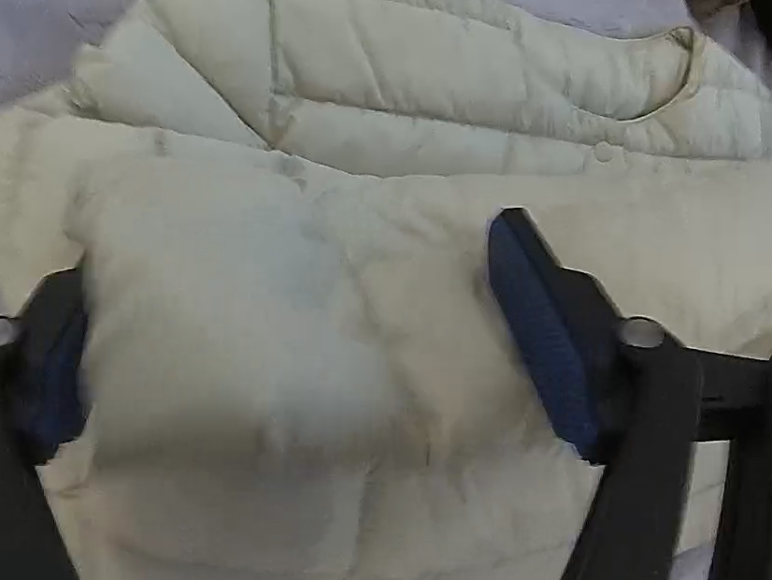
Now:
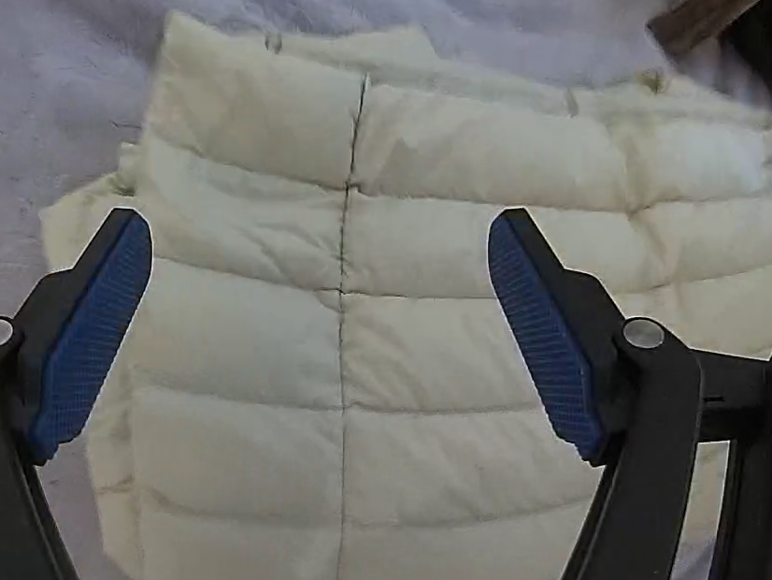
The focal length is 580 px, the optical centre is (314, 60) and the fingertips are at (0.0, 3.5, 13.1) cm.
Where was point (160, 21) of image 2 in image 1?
out of view
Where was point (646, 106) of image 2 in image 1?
[681, 68]
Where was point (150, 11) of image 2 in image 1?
out of view
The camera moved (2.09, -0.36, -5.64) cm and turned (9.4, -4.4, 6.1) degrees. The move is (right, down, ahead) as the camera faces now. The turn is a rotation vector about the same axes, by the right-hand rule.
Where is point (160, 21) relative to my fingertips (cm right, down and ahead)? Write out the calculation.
In image 1: out of view, so can't triangulate
Estimated depth ≈ 29.2 cm
Right of the camera ≈ -8.0 cm
Down from the camera ≈ -2.1 cm
From the fingertips = (right, down, depth) - fingertips = (-8.0, -2.1, 29.2) - (0.0, 3.5, 13.1) = (-8.0, -5.6, 16.1) cm
Is that point where the fingertips would close? no
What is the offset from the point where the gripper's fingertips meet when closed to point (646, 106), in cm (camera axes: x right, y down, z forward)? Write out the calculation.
In image 1: (681, 68)
Lens distortion: too large to triangulate
Estimated depth ≈ 30.5 cm
Right of the camera ≈ 19.8 cm
Down from the camera ≈ 2.7 cm
From the fingertips = (right, down, depth) - fingertips = (19.8, 2.7, 30.5) - (0.0, 3.5, 13.1) = (19.8, -0.8, 17.4) cm
Is that point where the fingertips would close? no
